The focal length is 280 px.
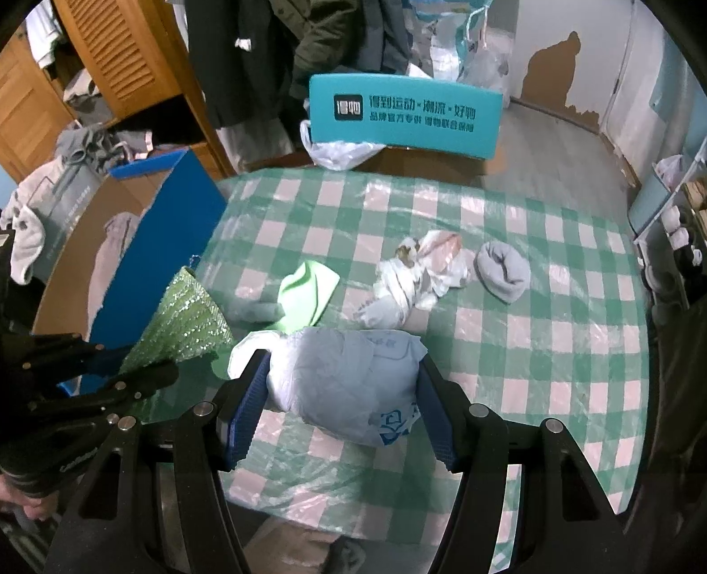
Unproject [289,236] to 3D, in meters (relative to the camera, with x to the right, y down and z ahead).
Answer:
(-0.076, -0.061, 0.321)

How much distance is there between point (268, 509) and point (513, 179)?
1.084 meters

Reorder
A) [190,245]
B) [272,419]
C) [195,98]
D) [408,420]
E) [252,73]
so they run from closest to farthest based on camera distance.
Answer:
[408,420] < [272,419] < [190,245] < [252,73] < [195,98]

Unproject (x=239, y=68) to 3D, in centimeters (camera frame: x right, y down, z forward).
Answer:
(-23.8, -47.3, 41.6)

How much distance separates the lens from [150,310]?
241 millimetres

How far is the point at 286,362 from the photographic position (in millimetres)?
105

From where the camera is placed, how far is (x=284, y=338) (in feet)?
0.377

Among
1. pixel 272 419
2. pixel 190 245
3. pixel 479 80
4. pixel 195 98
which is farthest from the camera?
pixel 195 98

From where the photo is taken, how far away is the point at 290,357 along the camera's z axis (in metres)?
0.105

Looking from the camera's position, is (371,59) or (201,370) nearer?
(201,370)

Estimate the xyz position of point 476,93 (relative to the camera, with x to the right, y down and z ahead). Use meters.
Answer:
(0.214, -0.327, 0.348)

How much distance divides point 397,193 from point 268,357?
27.6 cm

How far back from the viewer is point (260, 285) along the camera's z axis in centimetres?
29.5

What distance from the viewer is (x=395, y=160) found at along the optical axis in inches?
19.36

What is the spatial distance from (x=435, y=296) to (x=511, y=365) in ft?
0.364

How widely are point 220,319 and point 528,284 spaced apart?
30.9 centimetres

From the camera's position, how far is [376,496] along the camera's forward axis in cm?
18.7

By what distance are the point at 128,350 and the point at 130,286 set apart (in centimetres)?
10.7

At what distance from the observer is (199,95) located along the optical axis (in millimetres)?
577

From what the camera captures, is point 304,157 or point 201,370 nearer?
point 201,370

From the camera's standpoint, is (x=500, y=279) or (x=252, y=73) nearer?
(x=500, y=279)

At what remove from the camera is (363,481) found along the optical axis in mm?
197

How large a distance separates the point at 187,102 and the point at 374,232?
74.1cm
